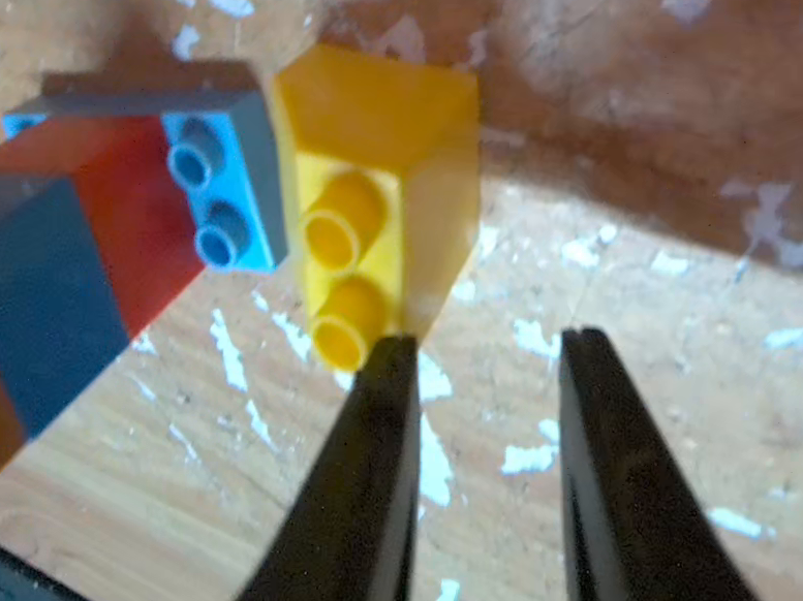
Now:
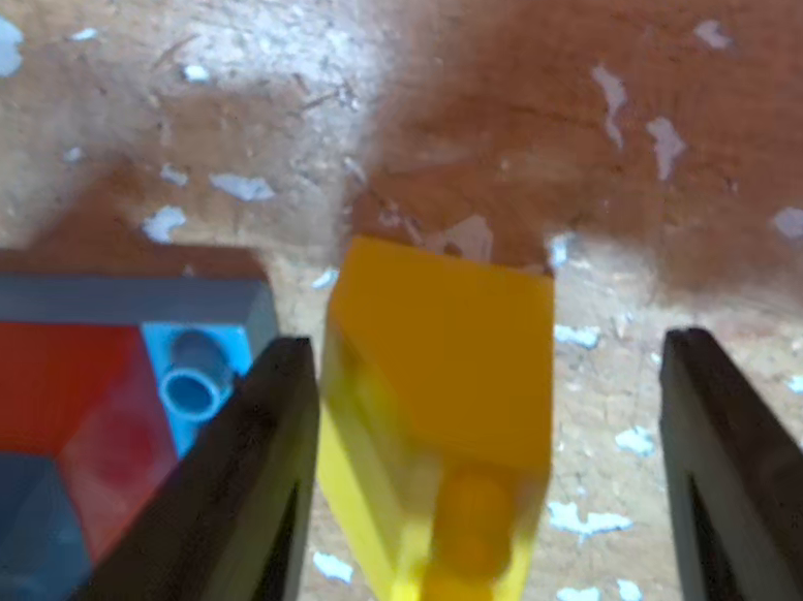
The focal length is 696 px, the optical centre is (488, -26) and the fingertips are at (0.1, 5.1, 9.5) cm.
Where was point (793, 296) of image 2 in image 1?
[701, 86]
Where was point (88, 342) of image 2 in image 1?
[121, 126]
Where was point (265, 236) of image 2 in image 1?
[253, 49]
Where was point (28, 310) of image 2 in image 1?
[93, 111]
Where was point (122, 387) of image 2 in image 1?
[144, 163]
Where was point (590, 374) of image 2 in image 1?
[526, 179]
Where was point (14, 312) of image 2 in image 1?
[84, 112]
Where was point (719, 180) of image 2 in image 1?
out of view
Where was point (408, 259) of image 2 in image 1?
[350, 60]
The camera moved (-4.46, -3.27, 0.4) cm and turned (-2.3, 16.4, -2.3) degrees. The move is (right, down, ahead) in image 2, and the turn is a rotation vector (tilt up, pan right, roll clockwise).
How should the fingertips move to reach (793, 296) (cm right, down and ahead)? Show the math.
Match in image 1: (701, 86)
Lens distortion: small
Without the rotation = (701, 86) rotated by (2.3, -16.4, 2.3) degrees = (491, 57)
Parallax in x = 491 - 793 = -302 px
Pixels from centre = 491 - 488 = 3 px
Depth = (focal length · move right - pixels from centre · move ahead) / parallax = (696 · (-4.46) - 3 · 0.4) / (-302) = (-3104.16 - 1.2) / (-302) = -3105.36 / (-302) = 10.3 cm
Right of the camera ≈ 4.5 cm
Down from the camera ≈ 4.5 cm
From the fingertips = (right, down, depth) - fingertips = (4.5, 4.5, 10.3) - (0.1, 5.1, 9.5) = (4.4, -0.6, 0.8) cm
Would closing now pinch that exact spot? maybe
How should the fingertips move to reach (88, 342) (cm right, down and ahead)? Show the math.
Match in image 1: (121, 126)
Lens distortion: small
Without the rotation = (121, 126) rotated by (2.3, -16.4, 2.3) degrees = (-191, 106)
Parallax in x = -191 - 88 = -279 px
Pixels from centre = -191 - 488 = -679 px
Depth = (focal length · move right - pixels from centre · move ahead) / parallax = (696 · (-4.46) - (-679) · 0.4) / (-279) = (-3104.16 - (-271.6)) / (-279) = -2832.56 / (-279) = 10.2 cm
Right of the camera ≈ -5.9 cm
Down from the camera ≈ 5.0 cm
From the fingertips = (right, down, depth) - fingertips = (-5.9, 5.0, 10.2) - (0.1, 5.1, 9.5) = (-6.0, -0.1, 0.7) cm
Would closing now pinch that exact spot? no
